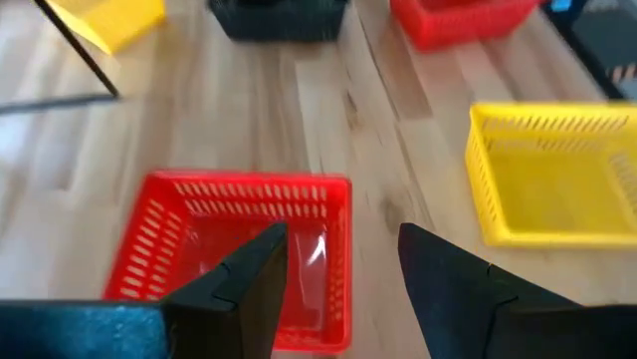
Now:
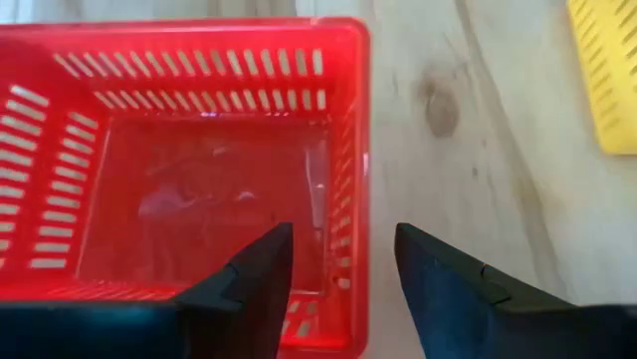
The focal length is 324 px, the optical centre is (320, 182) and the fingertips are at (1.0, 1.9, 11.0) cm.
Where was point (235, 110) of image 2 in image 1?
[271, 214]
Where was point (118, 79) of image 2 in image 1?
[205, 196]
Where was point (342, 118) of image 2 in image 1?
[336, 222]
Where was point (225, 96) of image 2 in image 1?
[266, 207]
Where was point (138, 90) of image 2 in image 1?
[213, 201]
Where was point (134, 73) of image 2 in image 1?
[218, 194]
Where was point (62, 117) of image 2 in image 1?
[166, 216]
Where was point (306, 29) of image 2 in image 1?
[316, 179]
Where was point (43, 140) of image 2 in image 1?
[158, 229]
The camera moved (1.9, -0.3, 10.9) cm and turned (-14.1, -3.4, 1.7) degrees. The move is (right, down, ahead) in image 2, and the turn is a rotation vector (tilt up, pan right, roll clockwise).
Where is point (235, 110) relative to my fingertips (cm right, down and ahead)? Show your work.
Match in image 1: (271, 214)
Lens distortion: small
With the camera's turn undone = (271, 214) rotated by (14.1, 3.4, -1.7) degrees = (290, 135)
Parallax in x = 290 − 235 = 55 px
Pixels from centre = 290 − 320 = -30 px
Depth = (focal length × move right − pixels from centre × move ahead) / parallax = (324 × 1.9 − (-30) × 10.9) / 55 = (615.6 − (-327)) / 55 = 942.6 / 55 = 17.1 cm
Right of the camera = (x − centre x) × depth / focal length = (235 − 320) × 17.1 / 324 = -4.5 cm
Down from the camera = (y − centre y) × depth / focal length = (110 − 182) × 17.1 / 324 = -3.8 cm
From the fingertips = (right, down, depth) − fingertips = (-4.5, -3.8, 17.1) − (1.0, 1.9, 11.0) = (-5.5, -5.7, 6.1) cm
Is that point where the fingertips would close? no
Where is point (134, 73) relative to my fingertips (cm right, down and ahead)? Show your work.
Match in image 1: (218, 194)
Lens distortion: small
With the camera's turn undone = (218, 194) rotated by (14.1, 3.4, -1.7) degrees = (236, 117)
Parallax in x = 236 − 134 = 102 px
Pixels from centre = 236 − 320 = -84 px
Depth = (focal length × move right − pixels from centre × move ahead) / parallax = (324 × 1.9 − (-84) × 10.9) / 102 = (615.6 − (-915.6)) / 102 = 1531.2 / 102 = 15.0 cm
Right of the camera = (x − centre x) × depth / focal length = (134 − 320) × 15.0 / 324 = -8.6 cm
Down from the camera = (y − centre y) × depth / focal length = (73 − 182) × 15.0 / 324 = -5.0 cm
From the fingertips = (right, down, depth) − fingertips = (-8.6, -5.0, 15.0) − (1.0, 1.9, 11.0) = (-9.6, -6.9, 4.0) cm
Is that point where the fingertips would close? no
